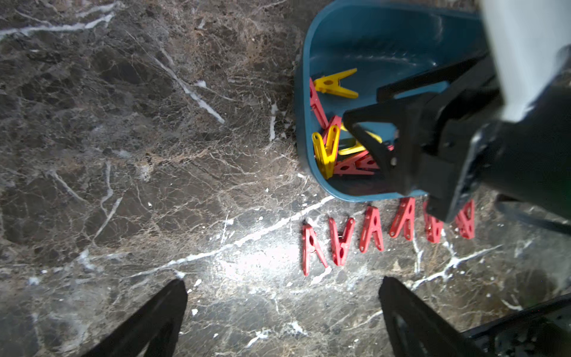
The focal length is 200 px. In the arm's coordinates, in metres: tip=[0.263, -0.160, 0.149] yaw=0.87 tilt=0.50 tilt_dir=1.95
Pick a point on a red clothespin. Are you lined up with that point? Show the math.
Red clothespin: at (340, 246)
Going straight down, the gripper lands at: (251, 216)
Gap right in the image ≈ 0.105 m
Gap up in the image ≈ -0.037 m
Image right, in the arm's axes = (cos(yaw), sin(yaw)) = (cos(0.87), sin(0.87)) = (0.645, 0.764)
Image up, in the arm's axes = (-sin(yaw), cos(yaw)) = (-0.764, 0.645)
Move = gap right * image right + gap up * image up = 0.105 * (0.645, 0.764) + (-0.037) * (-0.764, 0.645) = (0.096, 0.056) m
Target = tip + move = (0.263, -0.160) + (0.096, 0.056) = (0.359, -0.104) m
Distance to move = sqrt(0.096^2 + 0.056^2) = 0.111 m
Lined up (within 0.02 m)? 0.111 >= 0.02, so no
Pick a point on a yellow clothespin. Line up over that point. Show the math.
Yellow clothespin: at (328, 84)
Going straight down, the gripper lands at: (251, 216)
Gap right in the image ≈ 0.085 m
Gap up in the image ≈ 0.138 m
Image right, in the arm's axes = (cos(yaw), sin(yaw)) = (cos(0.87), sin(0.87)) = (0.645, 0.764)
Image up, in the arm's axes = (-sin(yaw), cos(yaw)) = (-0.764, 0.645)
Move = gap right * image right + gap up * image up = 0.085 * (0.645, 0.764) + 0.138 * (-0.764, 0.645) = (-0.051, 0.154) m
Target = tip + move = (0.263, -0.160) + (-0.051, 0.154) = (0.212, -0.006) m
Distance to move = sqrt((-0.051)^2 + 0.154^2) = 0.162 m
Lined up to begin with (within 0.02 m)? 0.162 >= 0.02, so no
